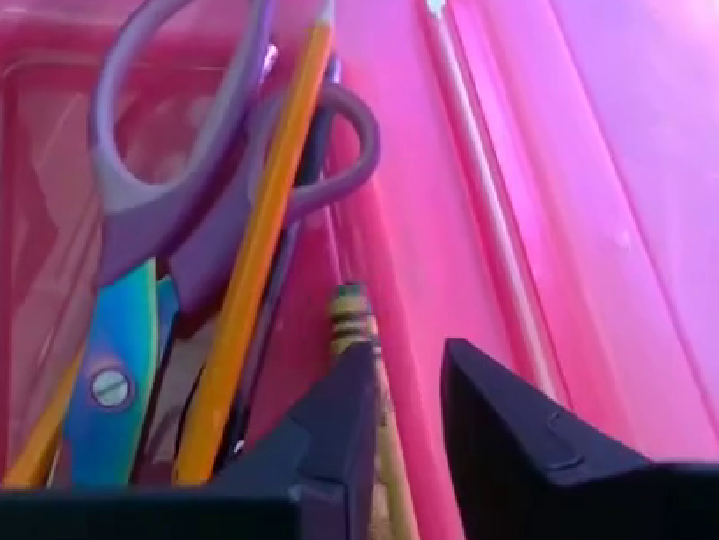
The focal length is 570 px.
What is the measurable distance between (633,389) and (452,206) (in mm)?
81

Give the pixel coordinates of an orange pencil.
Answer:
[255, 227]

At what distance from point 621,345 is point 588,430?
131mm

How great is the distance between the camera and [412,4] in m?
0.22

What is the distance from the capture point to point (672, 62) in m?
0.26

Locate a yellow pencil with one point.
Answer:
(354, 343)

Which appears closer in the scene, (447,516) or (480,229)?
(447,516)

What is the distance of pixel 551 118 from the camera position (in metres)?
0.22

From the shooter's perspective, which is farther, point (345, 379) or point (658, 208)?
point (658, 208)

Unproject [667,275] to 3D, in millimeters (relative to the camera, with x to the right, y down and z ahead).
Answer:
(110, 2, 206)

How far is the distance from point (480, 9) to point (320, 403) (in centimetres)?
20.5

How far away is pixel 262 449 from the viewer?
0.212 ft

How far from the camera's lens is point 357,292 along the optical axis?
0.511 ft

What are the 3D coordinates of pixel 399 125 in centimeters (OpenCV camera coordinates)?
(1.4, -4.9, 19.3)

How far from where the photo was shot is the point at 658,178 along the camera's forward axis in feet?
0.74

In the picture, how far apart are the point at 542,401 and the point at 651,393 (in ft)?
0.42

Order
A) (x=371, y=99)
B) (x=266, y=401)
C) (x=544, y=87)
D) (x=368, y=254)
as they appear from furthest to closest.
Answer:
1. (x=544, y=87)
2. (x=371, y=99)
3. (x=368, y=254)
4. (x=266, y=401)

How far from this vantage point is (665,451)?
17.5 cm

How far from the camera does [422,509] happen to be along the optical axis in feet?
0.46
